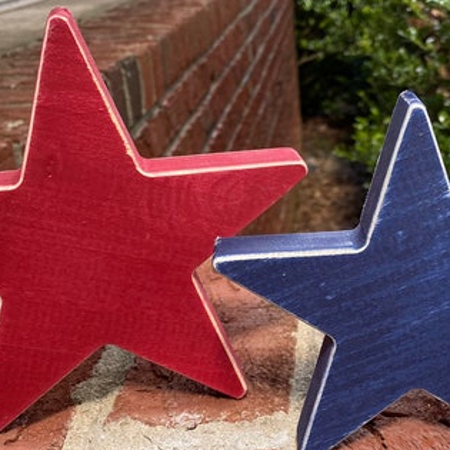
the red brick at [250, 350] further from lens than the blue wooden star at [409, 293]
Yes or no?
Yes.

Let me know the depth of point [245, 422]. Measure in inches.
16.3 in.

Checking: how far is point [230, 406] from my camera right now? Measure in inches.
16.7 in.

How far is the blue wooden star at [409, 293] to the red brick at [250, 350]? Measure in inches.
3.6 in.

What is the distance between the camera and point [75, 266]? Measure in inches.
15.6 in.

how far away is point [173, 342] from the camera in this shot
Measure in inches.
16.2 in.

